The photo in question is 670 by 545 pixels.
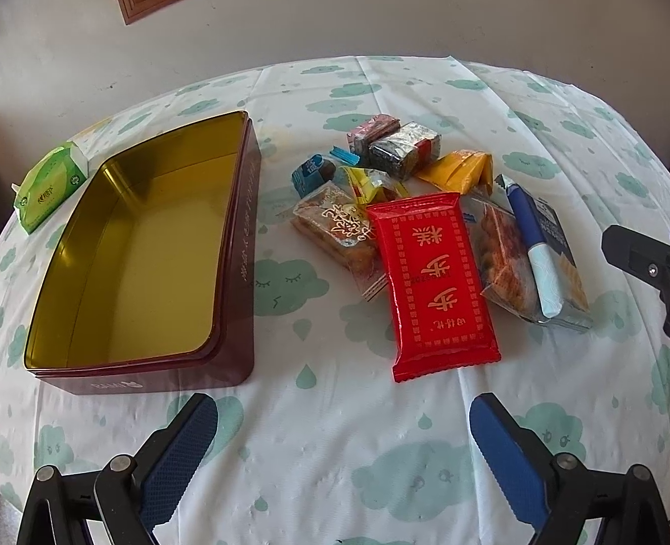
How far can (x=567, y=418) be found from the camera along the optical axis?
0.438ft

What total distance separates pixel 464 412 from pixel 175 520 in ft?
0.59

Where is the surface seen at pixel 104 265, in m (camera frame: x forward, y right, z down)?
(0.233, -0.215, -0.013)

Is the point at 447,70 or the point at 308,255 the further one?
the point at 447,70

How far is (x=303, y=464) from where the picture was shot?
0.457 ft

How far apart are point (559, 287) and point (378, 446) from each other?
0.14 metres

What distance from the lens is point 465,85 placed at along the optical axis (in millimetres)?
380

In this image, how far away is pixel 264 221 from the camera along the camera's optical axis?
0.24m

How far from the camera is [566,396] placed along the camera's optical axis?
141mm

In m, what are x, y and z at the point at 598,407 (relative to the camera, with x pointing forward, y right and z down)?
(0.132, 0.171, 0.081)

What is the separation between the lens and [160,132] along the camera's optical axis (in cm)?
37.1

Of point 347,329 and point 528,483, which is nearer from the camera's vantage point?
point 528,483

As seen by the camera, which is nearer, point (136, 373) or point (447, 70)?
point (136, 373)

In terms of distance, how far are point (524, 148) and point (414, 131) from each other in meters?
0.14

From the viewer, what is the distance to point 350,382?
0.534ft

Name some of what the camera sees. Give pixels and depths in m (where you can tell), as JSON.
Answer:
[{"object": "green box", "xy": [47, 186]}, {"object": "open tin", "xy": [143, 262], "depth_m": 0.229}, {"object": "snacks", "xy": [427, 237], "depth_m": 0.177}]

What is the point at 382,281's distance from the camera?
0.619 ft

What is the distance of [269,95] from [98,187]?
25.7 cm
